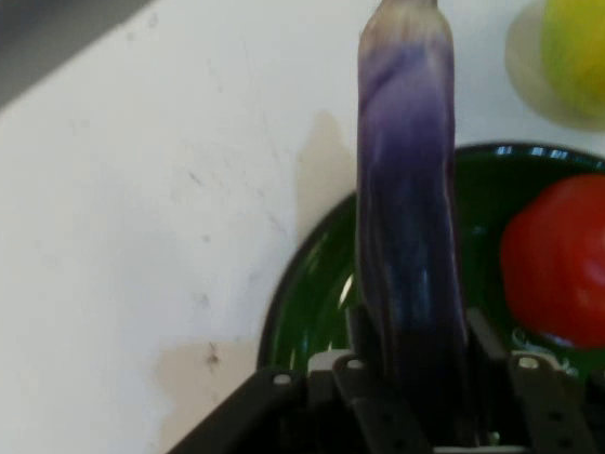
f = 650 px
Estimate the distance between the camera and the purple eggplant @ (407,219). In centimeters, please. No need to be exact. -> 15 centimeters
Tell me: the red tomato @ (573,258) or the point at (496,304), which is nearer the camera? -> the red tomato @ (573,258)
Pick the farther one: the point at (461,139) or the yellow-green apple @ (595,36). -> the point at (461,139)
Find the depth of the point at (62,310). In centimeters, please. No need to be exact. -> 32 centimeters
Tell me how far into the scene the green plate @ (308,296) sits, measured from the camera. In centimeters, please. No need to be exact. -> 29 centimeters
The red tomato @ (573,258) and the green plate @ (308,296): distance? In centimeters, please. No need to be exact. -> 11 centimeters
